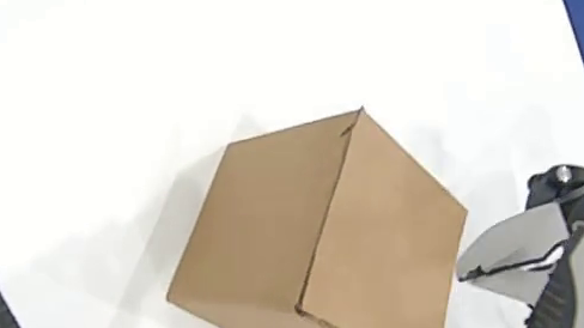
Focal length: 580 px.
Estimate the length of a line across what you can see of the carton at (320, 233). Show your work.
Actual span ≈ 11.1 cm
Opposite edges: (198, 212), (455, 258)
Span in the image = √((455 − 198)² + (258 − 212)²) = 261 px
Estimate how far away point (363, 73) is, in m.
0.34
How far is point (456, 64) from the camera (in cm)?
40.6
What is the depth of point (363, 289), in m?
0.20
